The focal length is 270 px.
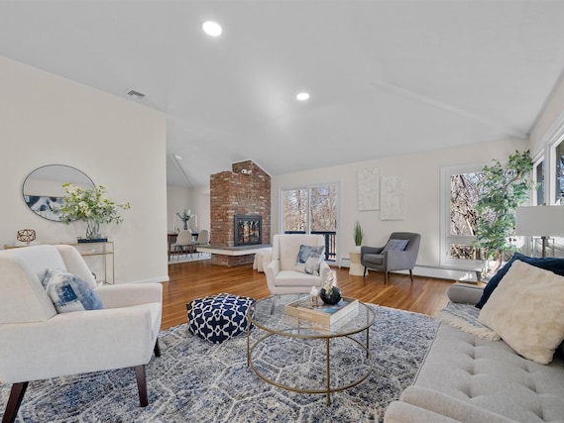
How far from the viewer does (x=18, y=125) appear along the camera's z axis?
3.45 metres

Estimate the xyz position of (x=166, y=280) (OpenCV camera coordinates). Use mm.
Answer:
(-1978, 1192, 4744)

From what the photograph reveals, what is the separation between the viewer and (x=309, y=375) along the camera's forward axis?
1.87 metres

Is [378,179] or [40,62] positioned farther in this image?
[378,179]

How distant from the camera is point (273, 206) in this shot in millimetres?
7584

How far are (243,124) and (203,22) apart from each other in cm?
234

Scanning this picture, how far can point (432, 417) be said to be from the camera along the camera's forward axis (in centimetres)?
73

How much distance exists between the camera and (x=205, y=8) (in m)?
2.68

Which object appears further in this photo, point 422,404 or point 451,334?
point 451,334

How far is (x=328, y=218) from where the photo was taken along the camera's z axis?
660 cm

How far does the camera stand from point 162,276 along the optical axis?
187 inches

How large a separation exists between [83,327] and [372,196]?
17.1ft

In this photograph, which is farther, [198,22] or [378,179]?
[378,179]

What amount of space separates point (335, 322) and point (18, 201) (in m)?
4.03

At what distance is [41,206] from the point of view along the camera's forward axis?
11.9 ft

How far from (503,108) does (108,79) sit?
5.26 m

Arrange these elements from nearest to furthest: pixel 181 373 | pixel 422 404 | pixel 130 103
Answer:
pixel 422 404 < pixel 181 373 < pixel 130 103

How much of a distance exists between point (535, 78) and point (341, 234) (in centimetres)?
420

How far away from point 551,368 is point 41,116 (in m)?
5.31

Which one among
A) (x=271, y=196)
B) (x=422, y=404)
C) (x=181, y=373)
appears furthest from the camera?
(x=271, y=196)

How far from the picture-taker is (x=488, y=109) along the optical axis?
11.4ft

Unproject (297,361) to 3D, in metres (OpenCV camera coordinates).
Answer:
(0.13, 1.14, 2.07)

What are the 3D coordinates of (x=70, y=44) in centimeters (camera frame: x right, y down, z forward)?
(-244, -195, 325)
